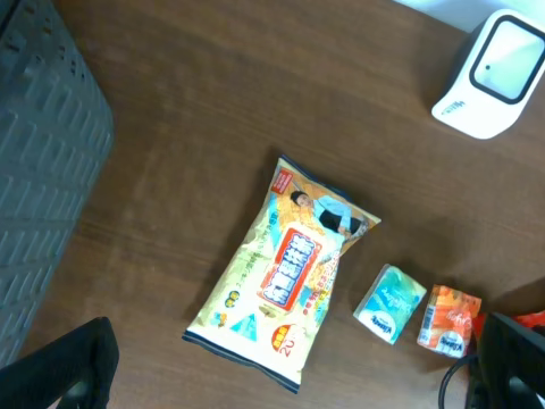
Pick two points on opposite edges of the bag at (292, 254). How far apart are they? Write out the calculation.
Physical span ≈ 21.2 cm
Edges: (240, 363), (325, 187)
Apparent span = √((325 - 240)² + (363 - 187)²) = 195 px
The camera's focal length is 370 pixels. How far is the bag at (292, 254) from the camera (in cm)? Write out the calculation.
Depth = focal length × physical span / apparent span = 370 × 21.2 / 195 = 40.2 cm
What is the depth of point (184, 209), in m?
0.423
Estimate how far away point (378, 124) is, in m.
0.475
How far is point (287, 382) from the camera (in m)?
0.398
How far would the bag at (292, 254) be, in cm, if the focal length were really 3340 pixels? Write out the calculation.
Depth = focal length × physical span / apparent span = 3340 × 21.2 / 195 = 363.1 cm
